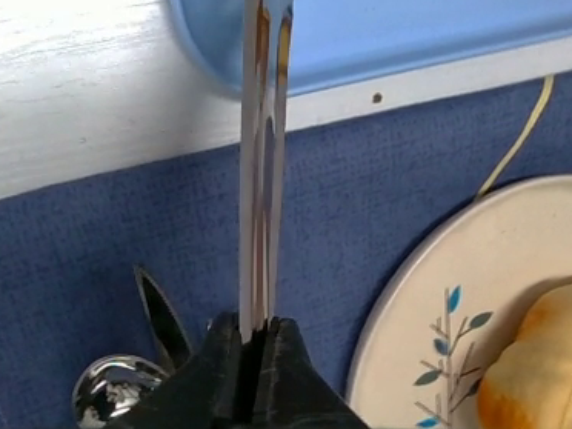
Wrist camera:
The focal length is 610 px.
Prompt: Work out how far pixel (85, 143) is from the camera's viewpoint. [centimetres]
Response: about 21.5 cm

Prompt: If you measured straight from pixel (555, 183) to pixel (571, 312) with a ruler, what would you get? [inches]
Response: about 2.3 in

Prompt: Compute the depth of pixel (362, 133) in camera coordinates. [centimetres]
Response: about 24.4 cm

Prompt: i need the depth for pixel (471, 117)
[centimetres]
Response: about 25.9 cm

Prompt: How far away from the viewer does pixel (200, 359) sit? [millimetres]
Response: about 111 mm

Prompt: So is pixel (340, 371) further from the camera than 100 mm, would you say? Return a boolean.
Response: true

